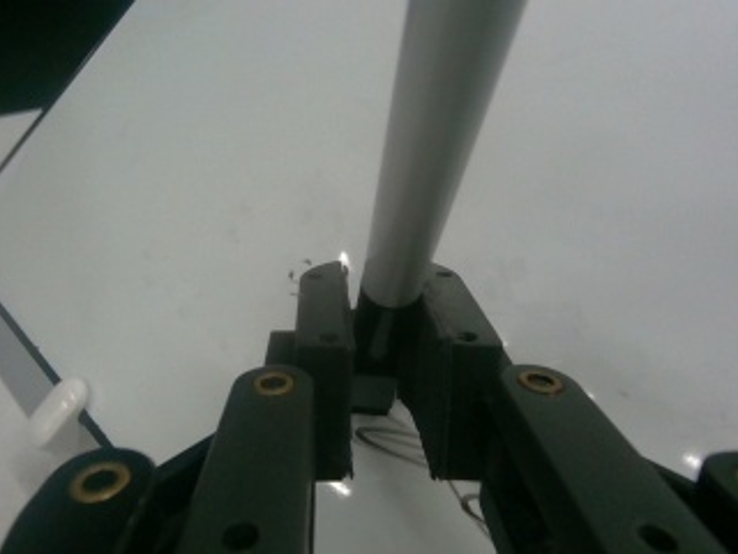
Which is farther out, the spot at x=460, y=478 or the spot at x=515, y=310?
spot at x=515, y=310

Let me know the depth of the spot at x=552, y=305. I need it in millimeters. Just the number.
115

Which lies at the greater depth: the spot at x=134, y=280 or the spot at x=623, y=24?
spot at x=134, y=280

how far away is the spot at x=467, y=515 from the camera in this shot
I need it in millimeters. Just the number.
105

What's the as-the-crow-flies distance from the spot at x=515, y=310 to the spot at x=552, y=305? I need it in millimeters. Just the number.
8

